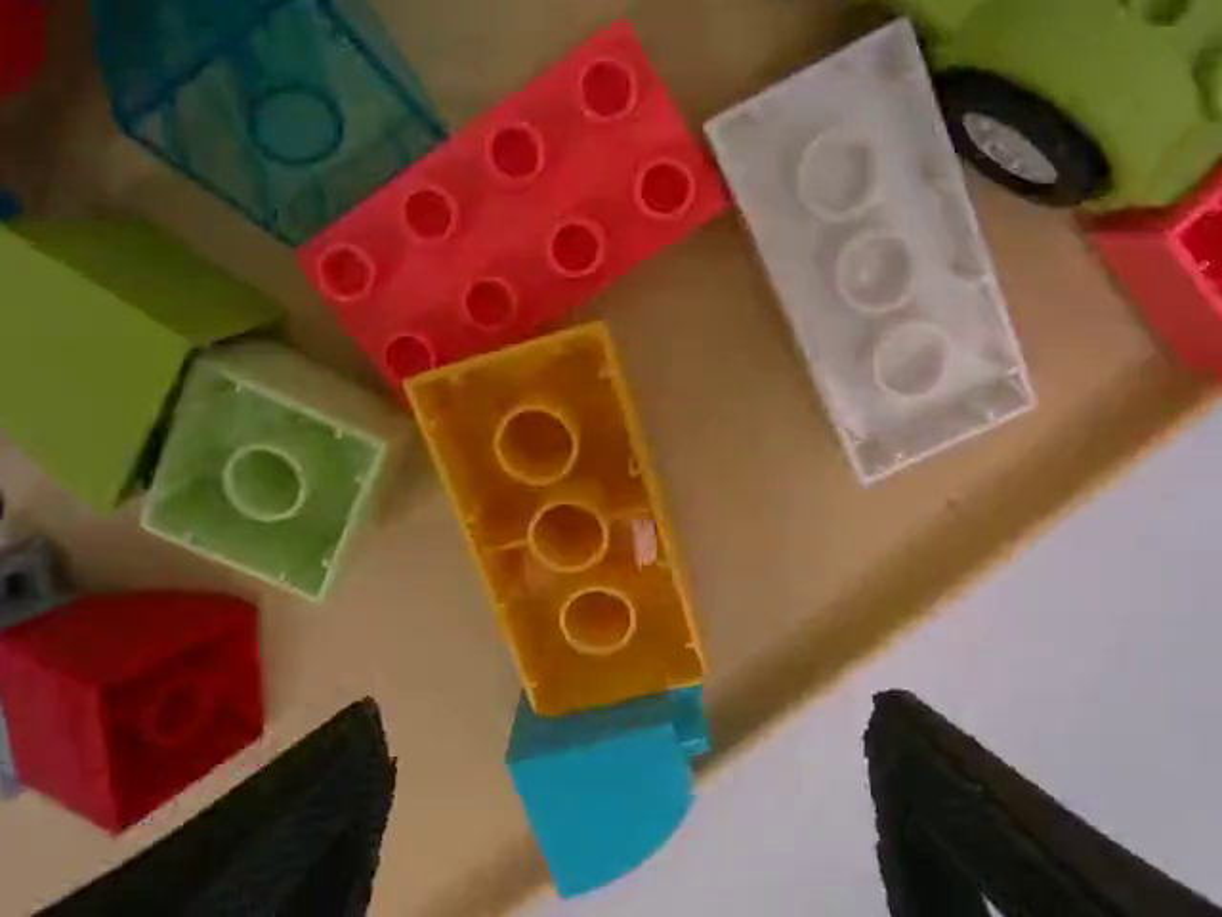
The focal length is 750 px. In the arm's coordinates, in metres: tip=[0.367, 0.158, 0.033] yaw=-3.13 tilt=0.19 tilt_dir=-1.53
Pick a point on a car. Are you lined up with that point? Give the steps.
Car: pixel (1083, 104)
Going straight down, the gripper lands at: (631, 609)
Offset right in the image ≈ 0.061 m
Offset up in the image ≈ 0.078 m
Image right, in the arm's axes = (cos(yaw), sin(yaw)) = (cos(-3.13), sin(-3.13)) = (-1.000, -0.012)
Image up, in the arm's axes = (-sin(yaw), cos(yaw)) = (0.012, -1.000)
Move = offset right × image right + offset up × image up = 0.061 × (-1.000, -0.012) + 0.078 × (0.012, -1.000) = (-0.060, -0.079) m
New position = tip + move = (0.367, 0.158) + (-0.060, -0.079) = (0.307, 0.079) m
Distance to move = √((-0.060)² + (-0.079)²) = 0.099 m
Lined up (within 0.02 m)? 0.099 ≥ 0.02, so no
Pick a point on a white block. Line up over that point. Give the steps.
White block: pixel (837, 161)
Going straight down, the gripper lands at: (631, 609)
Offset right in the image ≈ 0.032 m
Offset up in the image ≈ 0.073 m
Image right, in the arm's axes = (cos(yaw), sin(yaw)) = (cos(-3.13), sin(-3.13)) = (-1.000, -0.012)
Image up, in the arm's axes = (-sin(yaw), cos(yaw)) = (0.012, -1.000)
Move = offset right × image right + offset up × image up = 0.032 × (-1.000, -0.012) + 0.073 × (0.012, -1.000) = (-0.031, -0.073) m
New position = tip + move = (0.367, 0.158) + (-0.031, -0.073) = (0.336, 0.085) m
Distance to move = √((-0.031)² + (-0.073)²) = 0.079 m
Already lined up (within 0.02 m)? 0.079 ≥ 0.02, so no
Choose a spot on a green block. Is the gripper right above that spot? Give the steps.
Green block: pixel (277, 457)
Going straight down, the gripper lands at: (631, 609)
Offset right in the image ≈ -0.058 m
Offset up in the image ≈ 0.028 m
Image right, in the arm's axes = (cos(yaw), sin(yaw)) = (cos(-3.13), sin(-3.13)) = (-1.000, -0.012)
Image up, in the arm's axes = (-sin(yaw), cos(yaw)) = (0.012, -1.000)
Move = offset right × image right + offset up × image up = -0.058 × (-1.000, -0.012) + 0.028 × (0.012, -1.000) = (0.058, -0.027) m
New position = tip + move = (0.367, 0.158) + (0.058, -0.027) = (0.425, 0.131) m
Distance to move = √(0.058² + (-0.027)²) = 0.064 m
Lined up (within 0.02 m)? 0.064 ≥ 0.02, so no
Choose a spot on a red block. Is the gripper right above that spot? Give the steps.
Red block: pixel (128, 688)
Going straight down, the gripper lands at: (631, 609)
Offset right in the image ≈ -0.087 m
Offset up in the image ≈ -0.013 m
Image right, in the arm's axes = (cos(yaw), sin(yaw)) = (cos(-3.13), sin(-3.13)) = (-1.000, -0.012)
Image up, in the arm's axes = (-sin(yaw), cos(yaw)) = (0.012, -1.000)
Move = offset right × image right + offset up × image up = -0.087 × (-1.000, -0.012) + (-0.013) × (0.012, -1.000) = (0.087, 0.014) m
New position = tip + move = (0.367, 0.158) + (0.087, 0.014) = (0.454, 0.172) m
Distance to move = √(0.087² + 0.014²) = 0.088 m
Lined up (within 0.02 m)? 0.088 ≥ 0.02, so no
